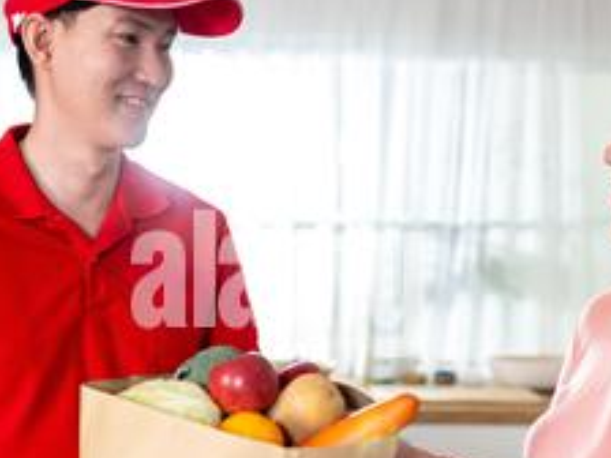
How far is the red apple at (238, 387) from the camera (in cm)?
86.6
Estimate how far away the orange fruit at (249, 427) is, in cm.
83.5
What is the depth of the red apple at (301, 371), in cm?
97.0
